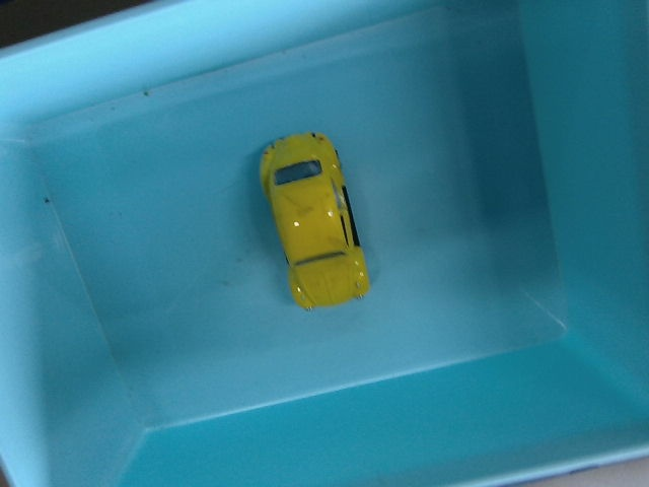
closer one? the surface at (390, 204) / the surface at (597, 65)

The surface at (597, 65).

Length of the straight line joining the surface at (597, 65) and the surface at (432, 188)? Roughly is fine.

106 mm.

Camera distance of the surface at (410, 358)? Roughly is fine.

311 mm.

